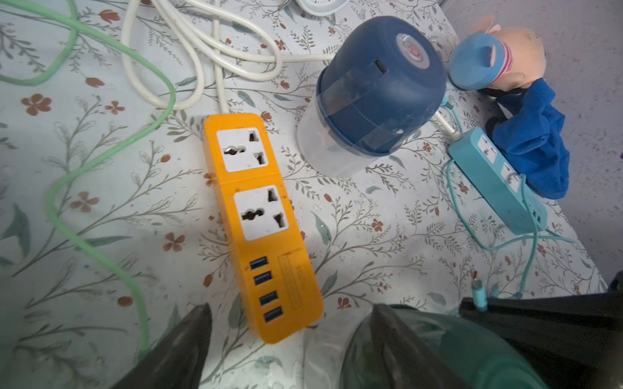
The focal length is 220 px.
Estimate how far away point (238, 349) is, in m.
0.147
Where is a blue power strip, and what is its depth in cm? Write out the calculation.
Location: (483, 164)
Opposite edges: (484, 198), (516, 172)
Size in pixels = √((516 − 484)² + (198 − 172)²) = 41 px
True size ≈ 5.7 cm
Distance = focal length × true size ÷ size in pixels = 220 × 5.7 ÷ 41 = 30.6 cm
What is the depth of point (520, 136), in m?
0.334
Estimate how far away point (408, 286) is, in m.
0.213
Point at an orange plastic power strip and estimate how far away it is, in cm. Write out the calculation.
Location: (280, 290)
Opposite edges: (234, 114), (291, 334)
Size in pixels = √((291 − 234)² + (334 − 114)²) = 227 px
True size ≈ 15.3 cm
Distance = focal length × true size ÷ size in pixels = 220 × 15.3 ÷ 227 = 14.8 cm
